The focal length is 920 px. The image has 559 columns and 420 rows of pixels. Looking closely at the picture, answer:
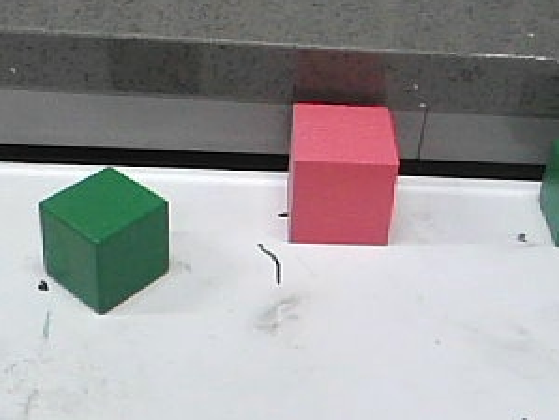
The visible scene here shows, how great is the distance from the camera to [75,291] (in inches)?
19.75

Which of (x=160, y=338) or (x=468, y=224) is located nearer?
(x=160, y=338)

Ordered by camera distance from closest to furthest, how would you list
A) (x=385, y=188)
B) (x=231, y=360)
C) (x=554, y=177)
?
(x=231, y=360) < (x=385, y=188) < (x=554, y=177)

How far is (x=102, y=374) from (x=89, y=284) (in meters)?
0.05

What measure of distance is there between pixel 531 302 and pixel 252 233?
0.17m

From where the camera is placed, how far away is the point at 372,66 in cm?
55.1

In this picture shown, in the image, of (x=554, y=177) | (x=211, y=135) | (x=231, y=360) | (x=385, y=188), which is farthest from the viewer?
(x=211, y=135)

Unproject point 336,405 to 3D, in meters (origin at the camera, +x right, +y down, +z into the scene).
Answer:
(0.028, 0.093, 0.457)

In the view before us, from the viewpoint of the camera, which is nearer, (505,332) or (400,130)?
(505,332)

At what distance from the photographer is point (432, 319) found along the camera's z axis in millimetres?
503

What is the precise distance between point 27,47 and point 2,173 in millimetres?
85

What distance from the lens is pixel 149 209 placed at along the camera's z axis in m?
0.49

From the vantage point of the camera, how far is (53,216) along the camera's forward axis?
1.585 ft

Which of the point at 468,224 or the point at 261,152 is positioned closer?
the point at 468,224

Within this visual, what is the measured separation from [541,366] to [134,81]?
0.29 m

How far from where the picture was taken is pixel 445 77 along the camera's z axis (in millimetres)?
555

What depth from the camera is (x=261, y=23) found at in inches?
22.11

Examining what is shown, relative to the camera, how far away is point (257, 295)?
1.679 feet

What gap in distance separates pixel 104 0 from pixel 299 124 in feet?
0.50

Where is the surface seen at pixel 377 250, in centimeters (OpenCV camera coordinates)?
(5.8, 2.4, 54.4)

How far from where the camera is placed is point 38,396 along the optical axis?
1.494 ft

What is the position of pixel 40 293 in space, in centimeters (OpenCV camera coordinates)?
(-12.7, 4.3, 50.8)

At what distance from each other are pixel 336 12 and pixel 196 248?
0.577ft
